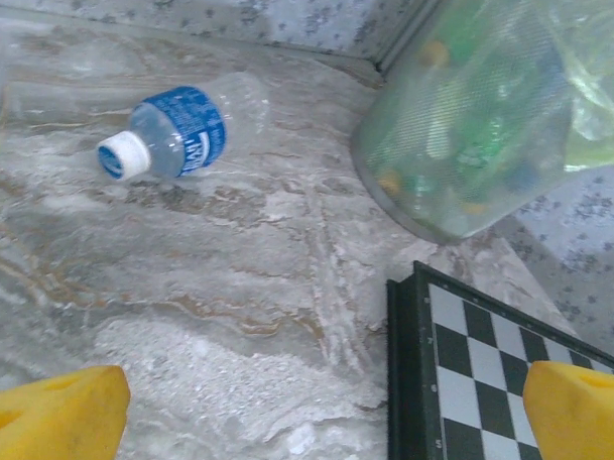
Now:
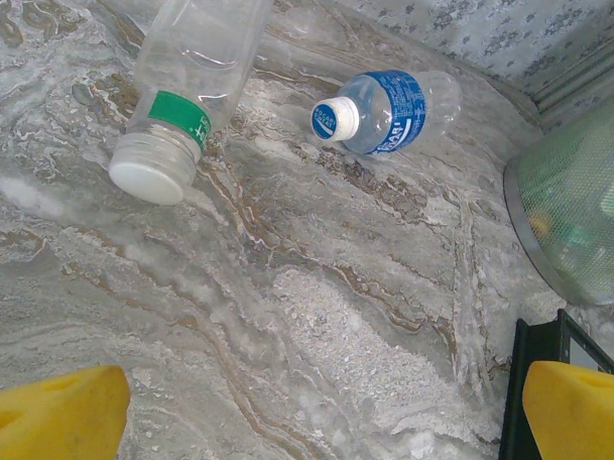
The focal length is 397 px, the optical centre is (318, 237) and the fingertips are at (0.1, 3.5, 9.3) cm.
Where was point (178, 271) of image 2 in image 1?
out of view
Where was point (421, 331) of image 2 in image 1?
[281, 329]
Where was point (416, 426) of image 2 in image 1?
[292, 423]
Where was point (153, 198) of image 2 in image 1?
out of view
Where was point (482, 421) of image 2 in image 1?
[364, 391]
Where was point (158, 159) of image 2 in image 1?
out of view
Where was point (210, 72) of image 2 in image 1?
out of view
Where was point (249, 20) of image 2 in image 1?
out of view
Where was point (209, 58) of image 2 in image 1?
out of view
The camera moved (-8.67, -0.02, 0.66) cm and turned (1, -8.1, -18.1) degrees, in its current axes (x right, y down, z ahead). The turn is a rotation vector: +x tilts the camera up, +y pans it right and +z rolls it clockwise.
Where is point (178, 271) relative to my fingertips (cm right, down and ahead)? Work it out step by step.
In image 1: out of view, so can't triangulate
Estimated depth ≈ 21.7 cm
Right of the camera = (x - centre x) · depth / focal length = (178 - 318) · 21.7 / 397 = -7.7 cm
Down from the camera = (y - centre y) · depth / focal length = (271 - 237) · 21.7 / 397 = 1.9 cm
From the fingertips = (right, down, depth) - fingertips = (-7.7, 1.9, 21.7) - (0.1, 3.5, 9.3) = (-7.8, -1.6, 12.4) cm
Between the fingers? no
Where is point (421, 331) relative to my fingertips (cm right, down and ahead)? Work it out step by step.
In image 1: (281, 329)
Lens distortion: small
Without the rotation = (281, 329) rotated by (-1, 8.1, 18.1) degrees = (309, 328)
Disparity in x = 309 - 421 = -112 px
Pixels from centre = 309 - 318 = -9 px
Depth = (focal length · move right - pixels from centre · move ahead) / disparity = (397 · (-8.67) - (-9) · 0.66) / (-112) = (-3441.99 - (-5.94)) / (-112) = -3436.05 / (-112) = 30.7 cm
Right of the camera = (x - centre x) · depth / focal length = (421 - 318) · 30.7 / 397 = 8.0 cm
Down from the camera = (y - centre y) · depth / focal length = (331 - 237) · 30.7 / 397 = 7.3 cm
From the fingertips = (right, down, depth) - fingertips = (8.0, 7.3, 30.7) - (0.1, 3.5, 9.3) = (7.9, 3.8, 21.4) cm
Between the fingers? no
